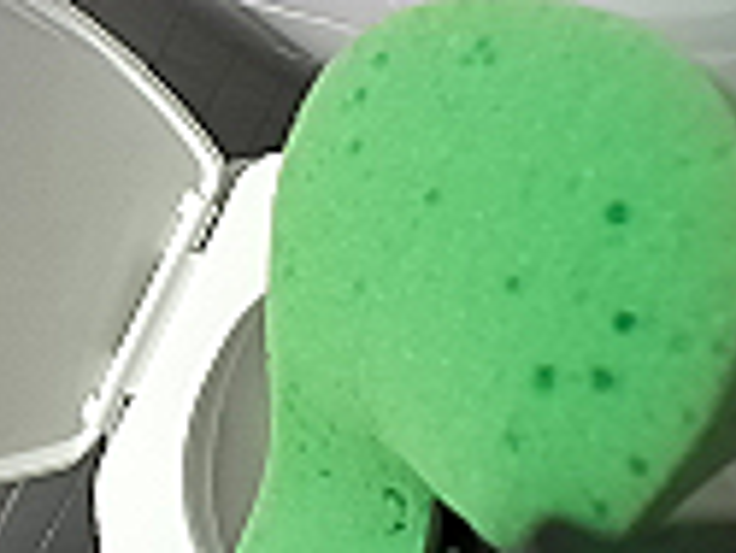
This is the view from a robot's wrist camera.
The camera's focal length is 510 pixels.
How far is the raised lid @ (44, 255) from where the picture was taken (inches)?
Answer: Roughly 15.8in from the viewpoint.
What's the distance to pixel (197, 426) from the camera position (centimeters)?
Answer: Estimated at 40.8cm.
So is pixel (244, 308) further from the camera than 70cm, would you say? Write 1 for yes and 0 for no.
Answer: 0
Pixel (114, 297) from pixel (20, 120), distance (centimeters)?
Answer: Around 14.2cm.
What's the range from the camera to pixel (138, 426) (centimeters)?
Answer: Depth: 41.6cm.
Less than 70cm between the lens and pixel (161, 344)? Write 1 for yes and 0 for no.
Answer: 1
